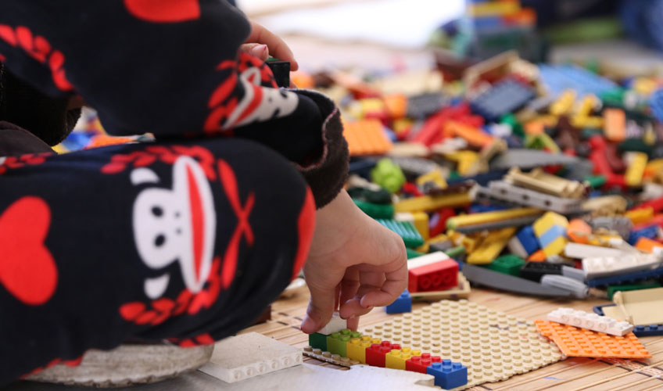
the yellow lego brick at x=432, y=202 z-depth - 76.3 cm
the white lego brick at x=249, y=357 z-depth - 53.0 cm
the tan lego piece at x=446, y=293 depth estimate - 63.9 cm
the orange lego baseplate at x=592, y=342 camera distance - 56.4 cm
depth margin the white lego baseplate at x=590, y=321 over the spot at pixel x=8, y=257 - 14.6 cm
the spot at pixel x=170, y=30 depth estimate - 44.3 cm
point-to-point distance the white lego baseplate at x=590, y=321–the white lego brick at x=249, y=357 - 17.1 cm
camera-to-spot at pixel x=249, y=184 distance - 44.7 cm
